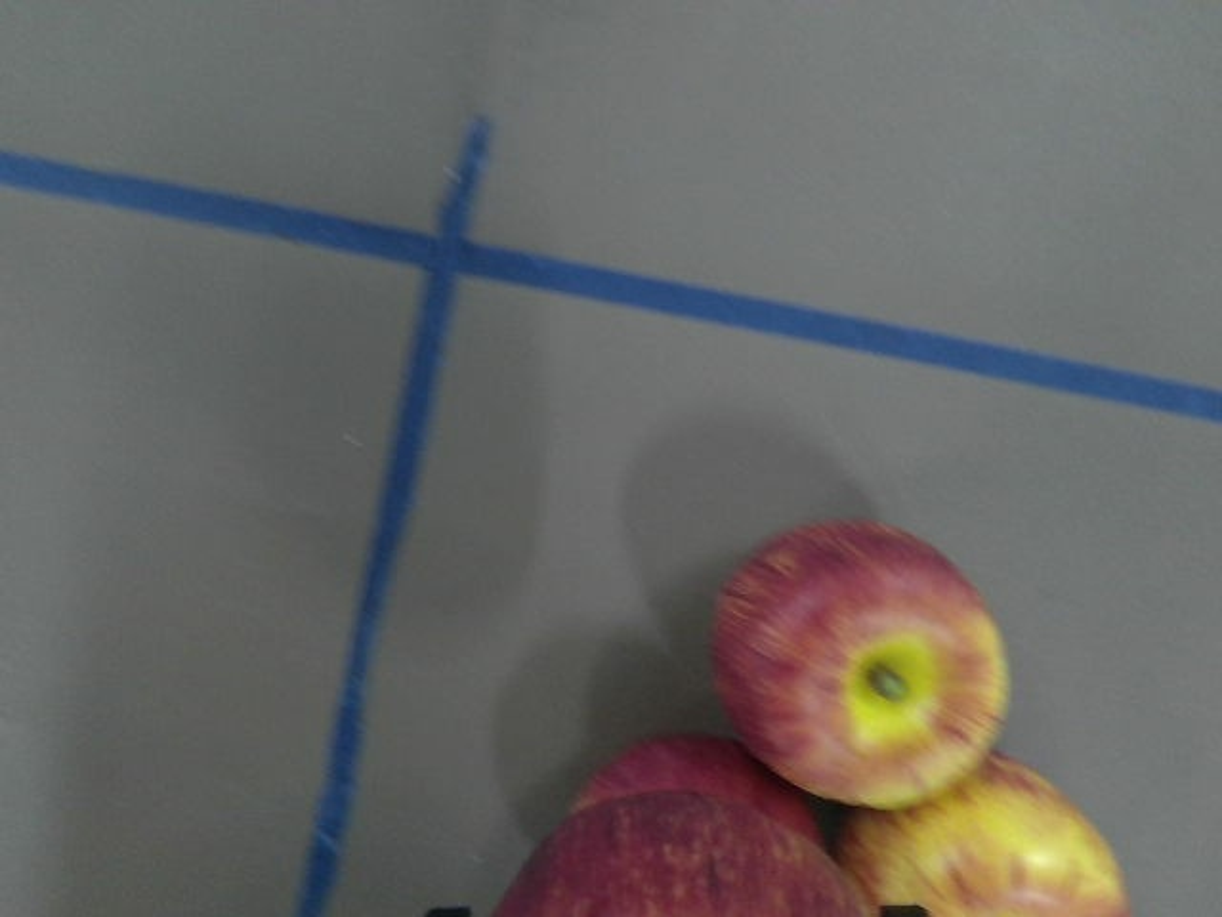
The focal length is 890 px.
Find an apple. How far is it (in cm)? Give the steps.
Pixel: (863, 673)
Edge pixels: (791, 529), (924, 795)
Size in the image = √((924 − 791)² + (795 − 529)²) = 297 px
True size ≈ 7.1 cm
Depth = focal length × true size ÷ size in the image = 890 × 7.1 ÷ 297 = 21.3 cm
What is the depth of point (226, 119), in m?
0.251
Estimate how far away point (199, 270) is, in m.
0.253
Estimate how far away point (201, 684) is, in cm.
26.0
